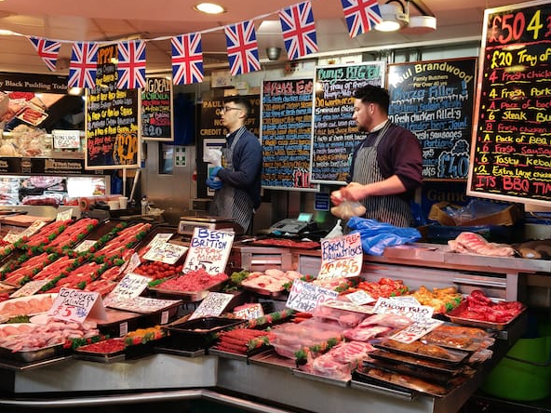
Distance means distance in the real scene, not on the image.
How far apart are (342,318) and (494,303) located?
1019 millimetres

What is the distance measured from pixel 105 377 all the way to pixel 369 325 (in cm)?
163

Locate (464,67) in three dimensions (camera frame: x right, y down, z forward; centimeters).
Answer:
(218, -160, 711)

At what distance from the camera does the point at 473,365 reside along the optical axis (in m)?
3.19

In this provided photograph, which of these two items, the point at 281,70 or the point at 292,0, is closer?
the point at 292,0

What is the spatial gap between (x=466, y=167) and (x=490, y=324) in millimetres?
3684

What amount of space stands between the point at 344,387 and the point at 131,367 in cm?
134

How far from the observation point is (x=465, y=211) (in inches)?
271

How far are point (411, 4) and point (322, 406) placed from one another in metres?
3.91

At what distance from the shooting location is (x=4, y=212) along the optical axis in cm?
828

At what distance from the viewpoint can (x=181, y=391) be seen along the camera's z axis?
360cm

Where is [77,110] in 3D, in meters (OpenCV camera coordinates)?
(-3.49, -1.70, 10.98)

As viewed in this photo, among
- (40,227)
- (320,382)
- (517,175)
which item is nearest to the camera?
(320,382)

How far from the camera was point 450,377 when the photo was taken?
114 inches

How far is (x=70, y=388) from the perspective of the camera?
12.1 ft

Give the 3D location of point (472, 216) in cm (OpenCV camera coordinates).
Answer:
(219, 11, 679)

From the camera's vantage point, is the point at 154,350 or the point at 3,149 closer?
the point at 154,350

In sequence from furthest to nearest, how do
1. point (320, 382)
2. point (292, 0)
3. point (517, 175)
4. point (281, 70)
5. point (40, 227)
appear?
point (281, 70)
point (40, 227)
point (292, 0)
point (517, 175)
point (320, 382)

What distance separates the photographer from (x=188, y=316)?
14.4ft

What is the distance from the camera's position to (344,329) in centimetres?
383

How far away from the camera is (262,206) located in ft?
30.7

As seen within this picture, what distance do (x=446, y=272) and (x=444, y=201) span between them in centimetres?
325

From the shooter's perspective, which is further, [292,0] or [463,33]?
[463,33]
